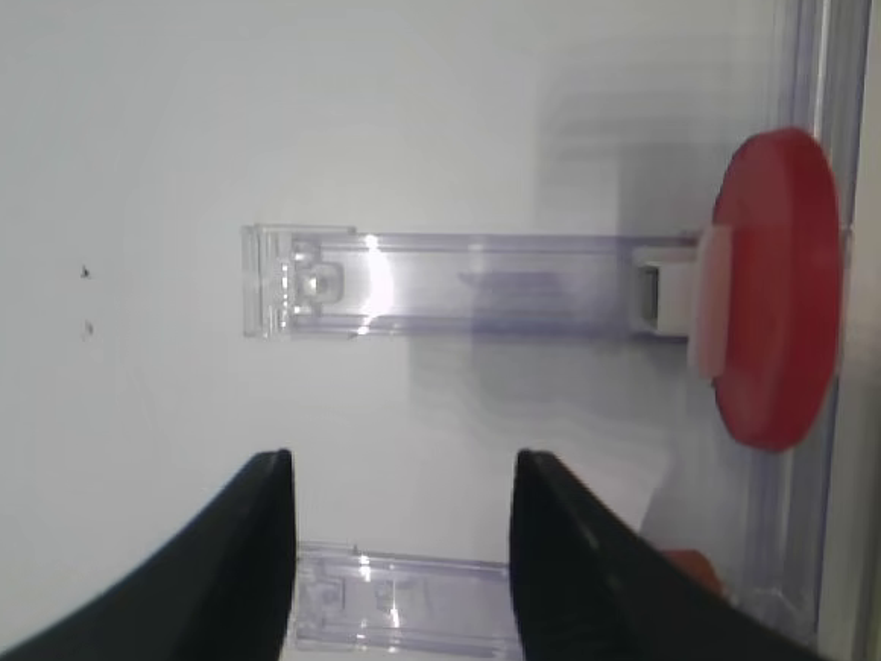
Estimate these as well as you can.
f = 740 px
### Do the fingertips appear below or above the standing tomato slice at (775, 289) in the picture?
below

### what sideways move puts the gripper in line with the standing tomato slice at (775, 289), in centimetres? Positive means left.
-8.1

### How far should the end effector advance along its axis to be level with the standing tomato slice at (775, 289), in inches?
1.9

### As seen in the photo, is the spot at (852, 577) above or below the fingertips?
below

